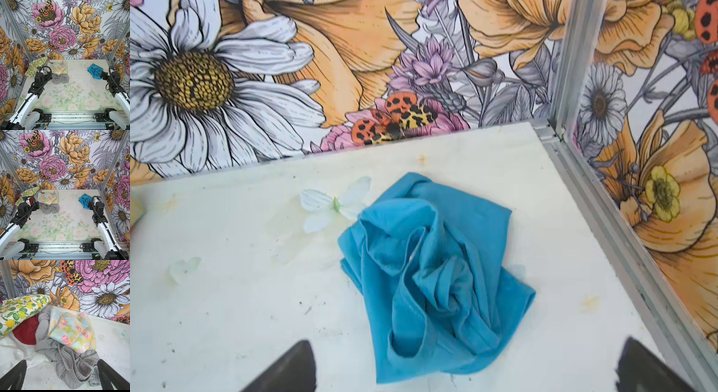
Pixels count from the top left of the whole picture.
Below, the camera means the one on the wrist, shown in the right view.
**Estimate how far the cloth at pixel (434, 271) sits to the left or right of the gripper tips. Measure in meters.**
0.025 m to the left

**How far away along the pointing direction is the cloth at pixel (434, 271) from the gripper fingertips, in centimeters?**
14.5 cm

